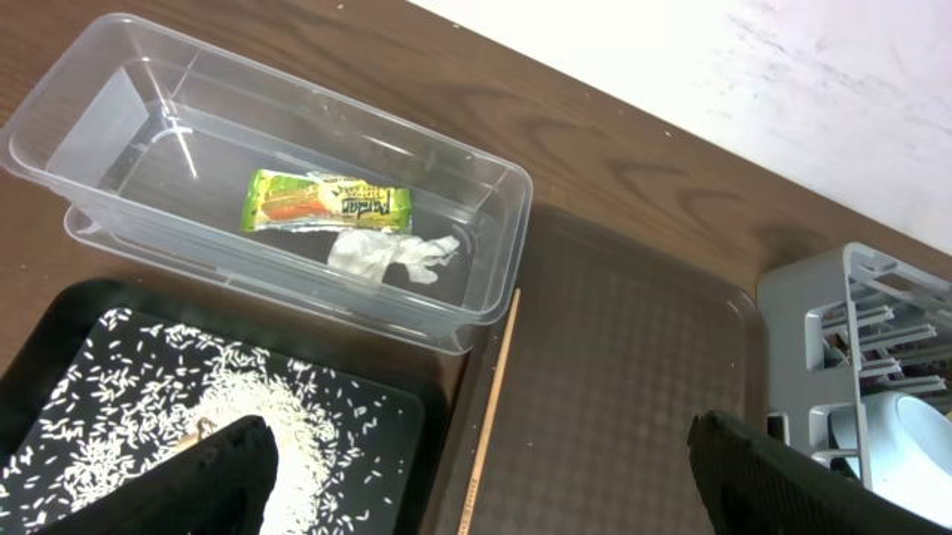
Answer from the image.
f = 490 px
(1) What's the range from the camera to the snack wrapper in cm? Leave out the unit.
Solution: 40.9
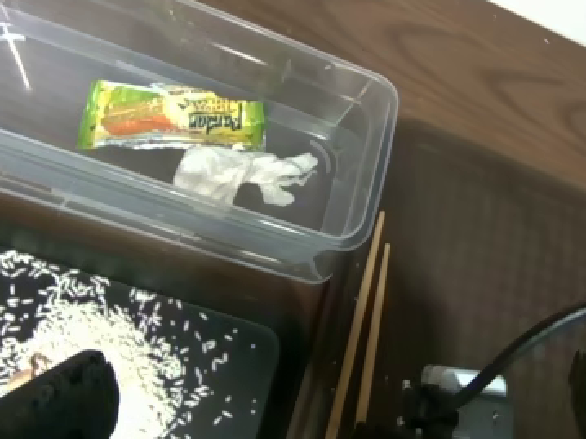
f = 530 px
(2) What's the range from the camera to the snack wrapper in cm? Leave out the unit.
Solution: 40.9
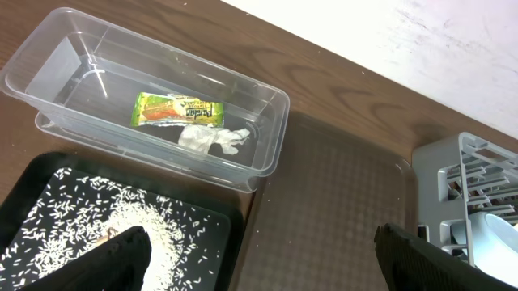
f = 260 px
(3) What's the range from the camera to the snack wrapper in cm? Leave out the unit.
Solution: 41.1
